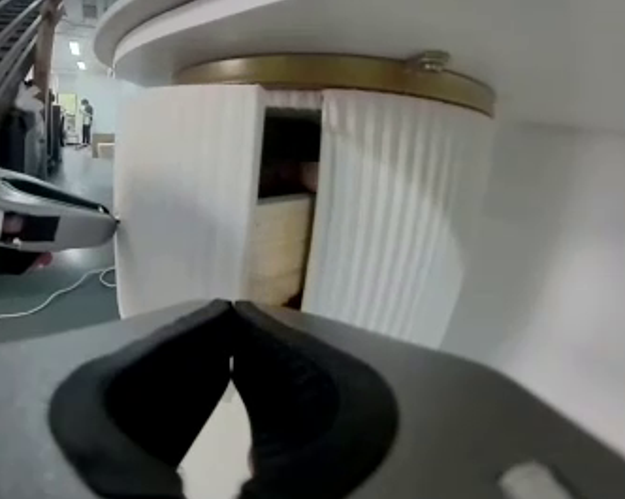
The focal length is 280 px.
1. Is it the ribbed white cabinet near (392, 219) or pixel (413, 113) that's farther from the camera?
I'd go with the ribbed white cabinet near (392, 219).
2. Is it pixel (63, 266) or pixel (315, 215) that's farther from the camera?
I'd go with pixel (63, 266).
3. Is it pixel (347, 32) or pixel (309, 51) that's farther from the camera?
I'd go with pixel (309, 51).
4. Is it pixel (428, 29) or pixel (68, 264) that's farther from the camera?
I'd go with pixel (68, 264).
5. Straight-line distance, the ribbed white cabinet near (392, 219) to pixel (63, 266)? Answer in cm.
146.4 cm
